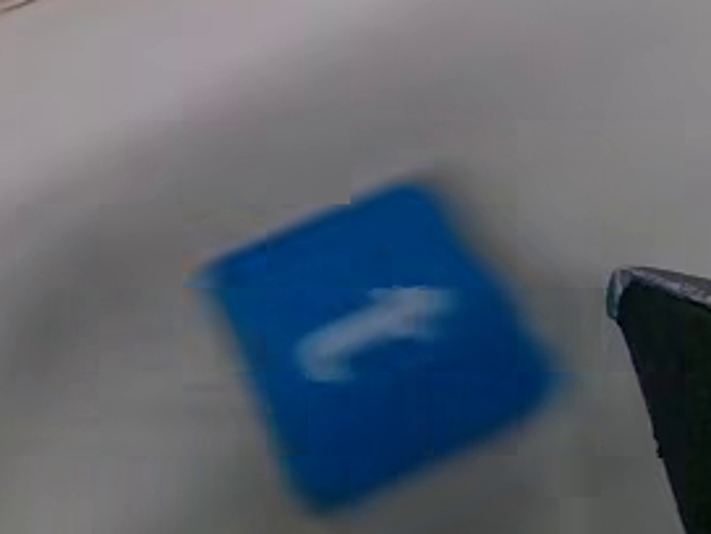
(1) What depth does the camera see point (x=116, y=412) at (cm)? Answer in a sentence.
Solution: In this image, the depth of point (x=116, y=412) is roughly 11.0 centimetres.
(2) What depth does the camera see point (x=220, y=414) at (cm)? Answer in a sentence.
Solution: In this image, the depth of point (x=220, y=414) is roughly 11.1 centimetres.
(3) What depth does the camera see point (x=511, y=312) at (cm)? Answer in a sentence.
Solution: In this image, the depth of point (x=511, y=312) is roughly 11.8 centimetres.
